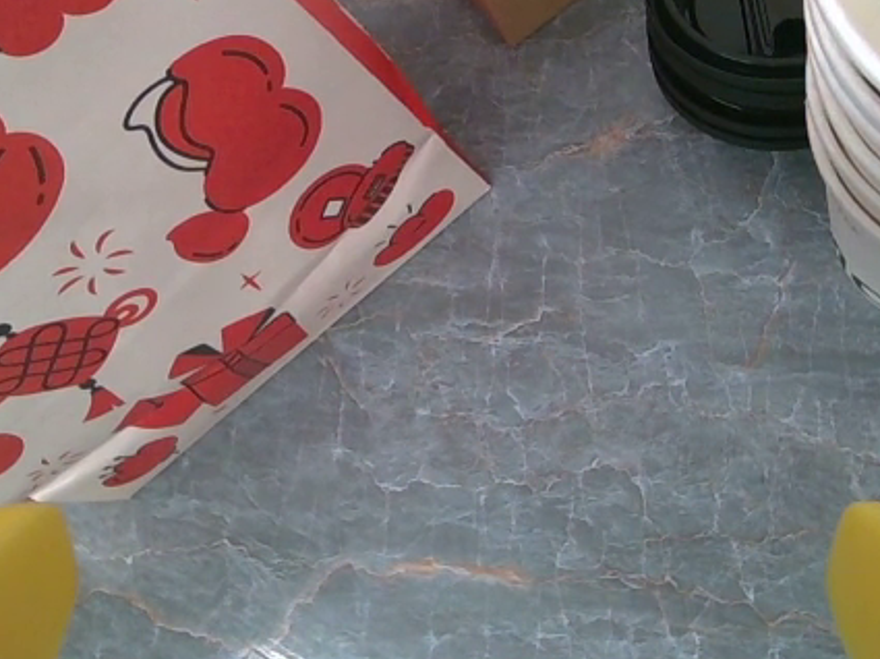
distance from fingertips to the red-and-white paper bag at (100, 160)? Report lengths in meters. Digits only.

0.143

